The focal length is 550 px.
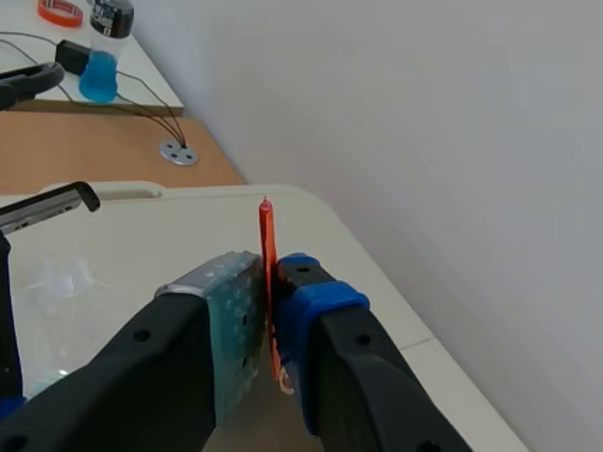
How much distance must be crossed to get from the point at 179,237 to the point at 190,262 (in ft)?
0.115

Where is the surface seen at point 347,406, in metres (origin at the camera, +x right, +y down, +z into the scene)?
(0.007, 0.027, 0.081)

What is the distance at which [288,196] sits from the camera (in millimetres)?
708

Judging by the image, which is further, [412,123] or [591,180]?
[412,123]

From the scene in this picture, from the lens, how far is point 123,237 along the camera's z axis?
54.3cm

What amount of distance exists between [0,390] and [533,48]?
640 millimetres

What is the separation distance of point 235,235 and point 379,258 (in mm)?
313

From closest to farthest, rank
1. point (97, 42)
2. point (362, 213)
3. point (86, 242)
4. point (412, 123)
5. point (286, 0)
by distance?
point (86, 242), point (412, 123), point (362, 213), point (286, 0), point (97, 42)

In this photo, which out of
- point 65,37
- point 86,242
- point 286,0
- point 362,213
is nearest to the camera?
point 86,242

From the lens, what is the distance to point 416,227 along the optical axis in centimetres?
79.8

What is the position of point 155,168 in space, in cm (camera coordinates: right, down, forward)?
(-26.3, -10.3, 101.7)

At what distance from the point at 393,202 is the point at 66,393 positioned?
0.774 m

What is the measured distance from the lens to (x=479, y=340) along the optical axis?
734mm

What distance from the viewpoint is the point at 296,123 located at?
3.180 feet

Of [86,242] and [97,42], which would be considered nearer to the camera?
[86,242]

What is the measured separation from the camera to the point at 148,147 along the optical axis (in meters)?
1.054

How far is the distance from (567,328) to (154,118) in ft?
2.802

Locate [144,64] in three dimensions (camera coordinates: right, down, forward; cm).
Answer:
(-34.8, -35.9, 126.2)

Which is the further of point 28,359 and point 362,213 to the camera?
point 362,213

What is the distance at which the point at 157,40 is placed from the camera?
1.292 metres

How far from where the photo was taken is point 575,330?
2.081 feet

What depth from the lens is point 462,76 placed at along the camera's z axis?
0.719 metres

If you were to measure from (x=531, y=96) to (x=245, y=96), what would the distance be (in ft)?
1.860
